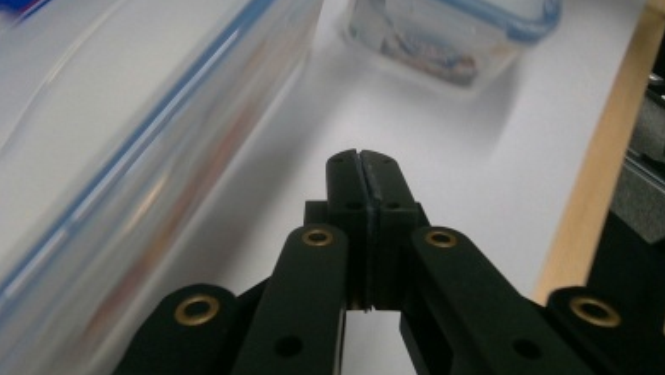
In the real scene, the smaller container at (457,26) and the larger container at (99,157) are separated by 6.0 in, point to point.
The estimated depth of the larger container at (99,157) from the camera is 5.4 in.
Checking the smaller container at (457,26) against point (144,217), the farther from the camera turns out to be the smaller container at (457,26).
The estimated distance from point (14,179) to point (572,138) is 10.1 in.
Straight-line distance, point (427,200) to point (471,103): 2.7 in.
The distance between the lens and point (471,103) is 7.8 in.
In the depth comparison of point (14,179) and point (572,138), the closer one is point (14,179).
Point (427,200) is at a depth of 6.5 in.
